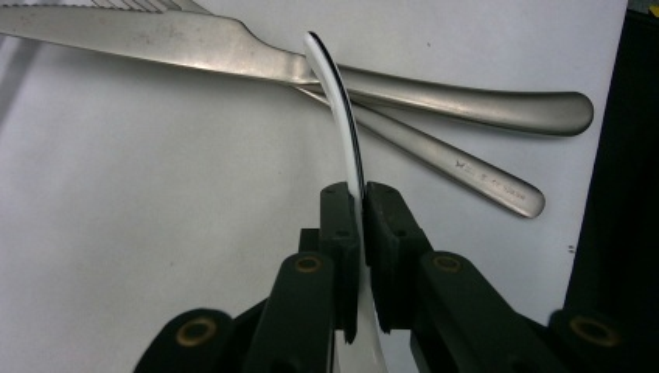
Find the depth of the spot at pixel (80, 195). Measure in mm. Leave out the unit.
123
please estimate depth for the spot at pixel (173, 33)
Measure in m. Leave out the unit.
0.116
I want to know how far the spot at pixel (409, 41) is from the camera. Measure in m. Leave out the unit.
0.136
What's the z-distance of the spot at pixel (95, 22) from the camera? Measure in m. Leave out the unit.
0.113
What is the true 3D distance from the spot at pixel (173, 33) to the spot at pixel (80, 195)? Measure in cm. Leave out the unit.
6.8
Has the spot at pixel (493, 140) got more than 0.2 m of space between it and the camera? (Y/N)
N.
